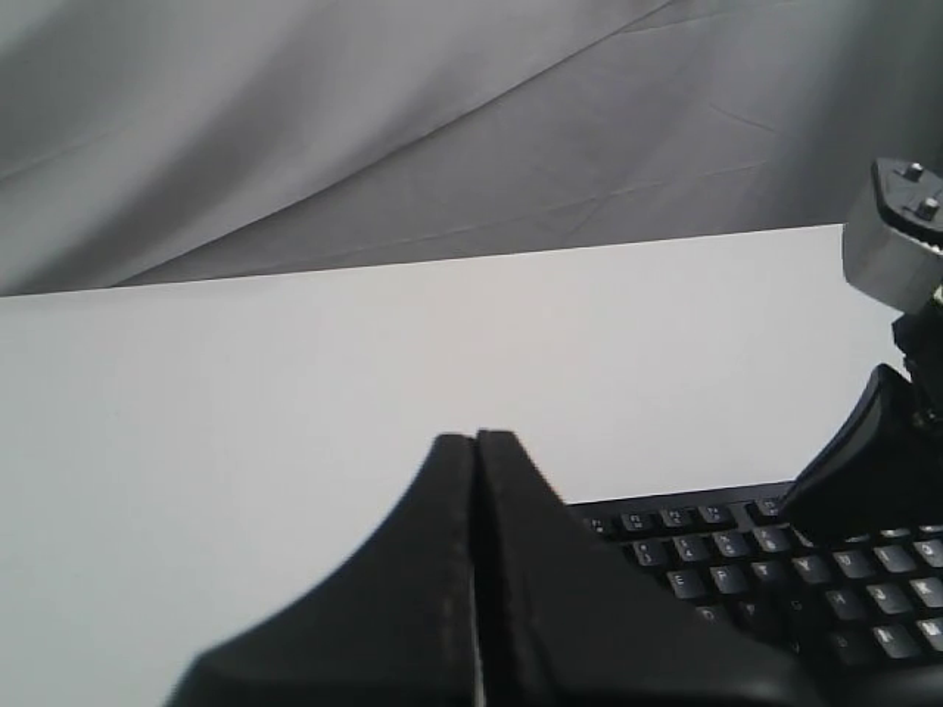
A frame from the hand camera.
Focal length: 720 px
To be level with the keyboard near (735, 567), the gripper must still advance 0.166 meters.
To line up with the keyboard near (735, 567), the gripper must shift right.
